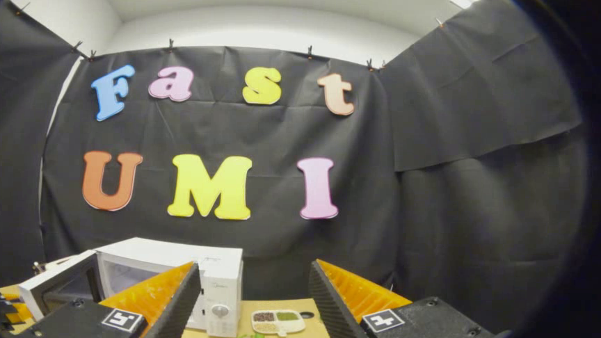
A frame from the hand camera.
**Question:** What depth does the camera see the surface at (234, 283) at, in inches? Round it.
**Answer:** around 17 in

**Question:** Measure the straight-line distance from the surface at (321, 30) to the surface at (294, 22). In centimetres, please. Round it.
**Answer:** around 25 cm

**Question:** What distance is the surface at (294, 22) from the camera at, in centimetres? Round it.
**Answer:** around 157 cm

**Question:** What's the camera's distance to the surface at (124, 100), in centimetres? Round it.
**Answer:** around 81 cm

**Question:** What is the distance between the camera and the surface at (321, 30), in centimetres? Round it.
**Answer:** around 162 cm

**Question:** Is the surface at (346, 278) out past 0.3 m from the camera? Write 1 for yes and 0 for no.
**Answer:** 0

